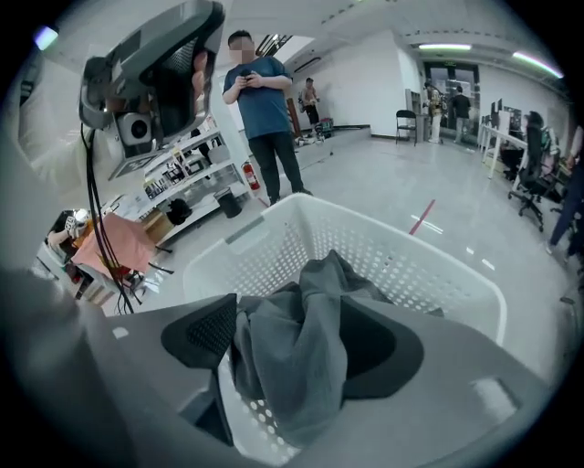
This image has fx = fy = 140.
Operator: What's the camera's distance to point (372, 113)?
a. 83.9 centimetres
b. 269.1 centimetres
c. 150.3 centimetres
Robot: b
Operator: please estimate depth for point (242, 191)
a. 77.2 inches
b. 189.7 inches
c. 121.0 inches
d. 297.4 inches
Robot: a
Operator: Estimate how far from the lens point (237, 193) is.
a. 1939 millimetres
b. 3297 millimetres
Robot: a
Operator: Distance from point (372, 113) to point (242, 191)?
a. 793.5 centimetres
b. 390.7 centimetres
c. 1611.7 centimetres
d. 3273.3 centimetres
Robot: b
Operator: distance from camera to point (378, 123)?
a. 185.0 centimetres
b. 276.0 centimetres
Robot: b
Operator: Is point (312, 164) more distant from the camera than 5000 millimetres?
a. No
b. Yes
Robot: a
